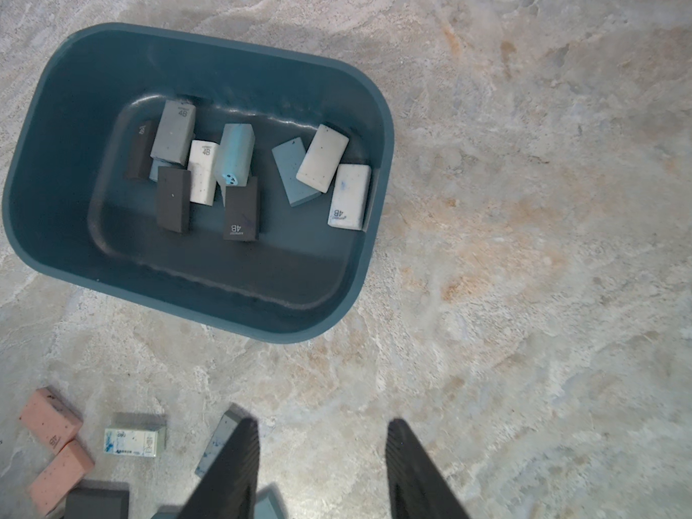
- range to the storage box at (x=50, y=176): 23.3 cm
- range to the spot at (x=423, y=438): 24.7 cm
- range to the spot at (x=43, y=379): 26.4 cm
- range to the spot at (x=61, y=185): 24.2 cm
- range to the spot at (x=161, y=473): 25.3 cm
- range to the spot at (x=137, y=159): 25.5 cm
